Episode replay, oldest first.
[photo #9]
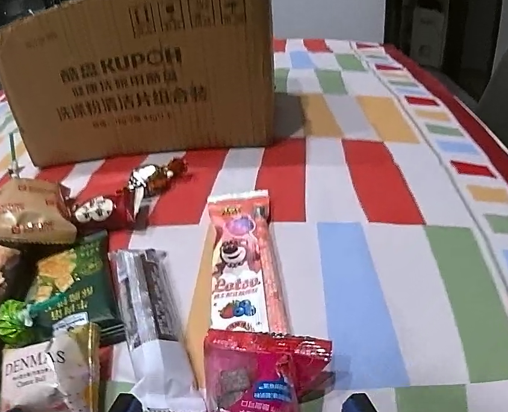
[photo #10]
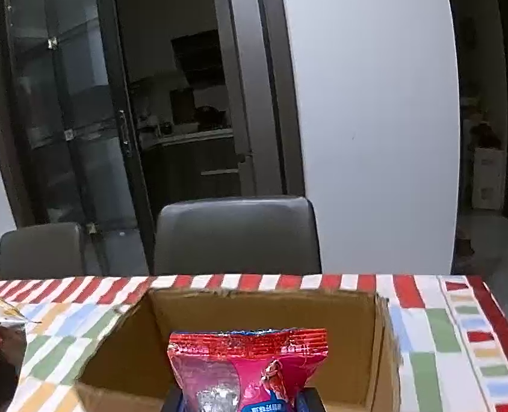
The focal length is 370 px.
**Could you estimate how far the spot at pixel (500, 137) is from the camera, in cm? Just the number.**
292.5

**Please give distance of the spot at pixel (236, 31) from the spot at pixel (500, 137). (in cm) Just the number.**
274.8

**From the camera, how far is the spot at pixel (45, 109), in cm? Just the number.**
169.1

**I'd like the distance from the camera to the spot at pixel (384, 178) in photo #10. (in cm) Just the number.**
133.5

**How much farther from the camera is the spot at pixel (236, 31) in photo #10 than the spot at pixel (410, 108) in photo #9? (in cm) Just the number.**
111.7

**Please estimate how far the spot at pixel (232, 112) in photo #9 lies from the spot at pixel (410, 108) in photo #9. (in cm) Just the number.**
21.5

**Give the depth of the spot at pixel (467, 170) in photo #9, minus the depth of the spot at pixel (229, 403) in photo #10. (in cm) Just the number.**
18.8

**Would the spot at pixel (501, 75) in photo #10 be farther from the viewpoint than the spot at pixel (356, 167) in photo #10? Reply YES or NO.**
YES

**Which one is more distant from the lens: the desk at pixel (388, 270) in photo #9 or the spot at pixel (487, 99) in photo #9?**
spot at pixel (487, 99) in photo #9

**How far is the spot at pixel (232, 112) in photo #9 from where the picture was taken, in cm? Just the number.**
29.1

